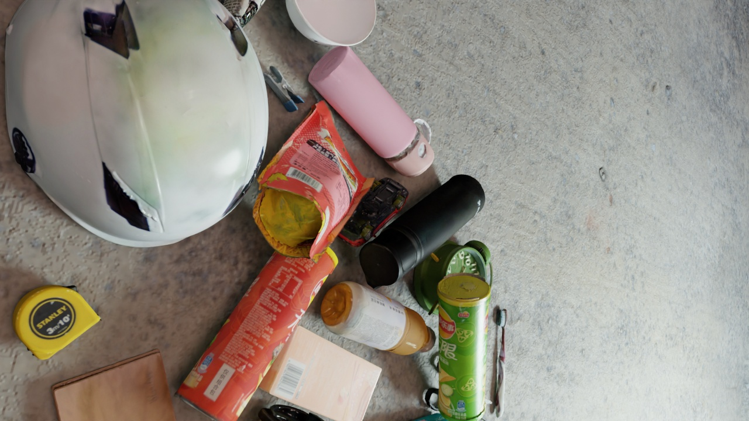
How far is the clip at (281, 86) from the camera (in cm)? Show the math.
Edge pixels: (265, 72), (296, 110)
Real span parallel to the image plane ≈ 5.8 cm
Span in the image = √((296 − 265)² + (110 − 72)²) = 49 px
Focal length ≈ 540 px
Distance from the camera = focal length × real span ÷ span in the image = 540 × 5.8 ÷ 49 = 63.9 cm
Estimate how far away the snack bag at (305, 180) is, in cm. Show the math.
Edge pixels: (324, 101), (287, 256)
Real span parallel to the image plane ≈ 18.3 cm
Span in the image = √((324 − 287)² + (256 − 101)²) = 159 px
Distance from the camera = focal length × real span ÷ span in the image = 540 × 18.3 ÷ 159 = 62.2 cm
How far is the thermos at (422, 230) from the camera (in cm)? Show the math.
Edge pixels: (364, 277), (480, 183)
Real span parallel to the image plane ≈ 20.6 cm
Span in the image = √((480 − 364)² + (277 − 183)²) = 149 px
Distance from the camera = focal length × real span ÷ span in the image = 540 × 20.6 ÷ 149 = 74.7 cm
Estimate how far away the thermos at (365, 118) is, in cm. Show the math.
Edge pixels: (320, 58), (430, 166)
Real span parallel to the image plane ≈ 20.3 cm
Span in the image = √((430 − 320)² + (166 − 58)²) = 154 px
Distance from the camera = focal length × real span ÷ span in the image = 540 × 20.3 ÷ 154 = 71.2 cm
